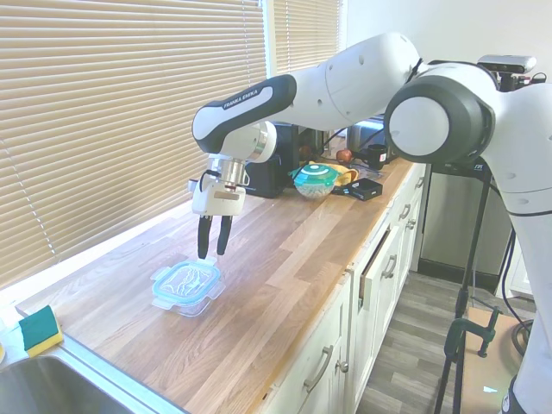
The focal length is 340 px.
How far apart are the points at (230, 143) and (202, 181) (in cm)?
11.0
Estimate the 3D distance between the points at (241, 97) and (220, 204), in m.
0.268
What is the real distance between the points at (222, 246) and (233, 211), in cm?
9.0
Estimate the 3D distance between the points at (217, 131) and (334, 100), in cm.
22.5
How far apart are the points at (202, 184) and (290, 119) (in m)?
0.252
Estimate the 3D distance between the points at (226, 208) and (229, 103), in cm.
27.4
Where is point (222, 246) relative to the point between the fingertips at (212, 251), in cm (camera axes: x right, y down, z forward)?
1.9, -0.8, 3.6
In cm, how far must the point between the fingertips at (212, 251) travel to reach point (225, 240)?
4.9
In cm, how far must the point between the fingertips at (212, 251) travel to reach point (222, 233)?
5.8
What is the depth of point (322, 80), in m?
0.516
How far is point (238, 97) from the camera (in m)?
0.596
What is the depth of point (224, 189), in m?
0.780
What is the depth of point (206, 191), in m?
0.710
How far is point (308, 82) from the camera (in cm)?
52.9
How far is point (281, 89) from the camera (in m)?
0.535
